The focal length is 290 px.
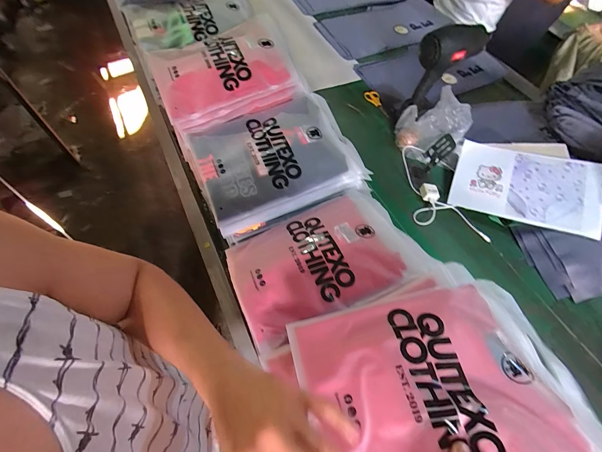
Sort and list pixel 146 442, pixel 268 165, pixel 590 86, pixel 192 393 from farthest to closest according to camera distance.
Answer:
1. pixel 590 86
2. pixel 268 165
3. pixel 192 393
4. pixel 146 442

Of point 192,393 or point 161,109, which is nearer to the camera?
point 192,393

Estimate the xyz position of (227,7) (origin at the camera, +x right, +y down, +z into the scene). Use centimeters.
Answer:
(-19.5, -57.5, 76.8)

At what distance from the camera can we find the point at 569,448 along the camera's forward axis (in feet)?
0.98

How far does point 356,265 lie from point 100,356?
0.37 m

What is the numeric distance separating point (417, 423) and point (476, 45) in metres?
0.81

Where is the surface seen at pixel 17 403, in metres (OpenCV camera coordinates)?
(-0.187, 0.117, 0.187)

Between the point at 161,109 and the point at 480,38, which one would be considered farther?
the point at 161,109

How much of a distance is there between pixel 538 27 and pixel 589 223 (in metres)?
1.11

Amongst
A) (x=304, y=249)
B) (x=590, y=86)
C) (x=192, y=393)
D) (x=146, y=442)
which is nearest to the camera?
(x=146, y=442)

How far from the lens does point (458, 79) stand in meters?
1.06

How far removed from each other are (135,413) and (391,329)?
30.9 cm

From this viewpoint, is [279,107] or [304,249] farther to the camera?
[279,107]

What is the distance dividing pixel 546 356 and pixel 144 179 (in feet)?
6.53

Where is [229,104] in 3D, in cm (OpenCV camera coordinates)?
(-15.5, -26.4, 62.7)

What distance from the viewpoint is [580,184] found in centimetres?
70.7

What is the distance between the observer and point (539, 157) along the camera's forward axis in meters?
0.77

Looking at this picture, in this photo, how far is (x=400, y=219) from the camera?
76.2 cm

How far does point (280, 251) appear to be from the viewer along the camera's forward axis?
0.54 meters

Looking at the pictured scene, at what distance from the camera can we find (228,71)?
62.5 centimetres

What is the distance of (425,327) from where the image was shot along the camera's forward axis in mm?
377

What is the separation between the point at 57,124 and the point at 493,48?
268.4 cm

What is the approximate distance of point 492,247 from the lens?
28.05 inches
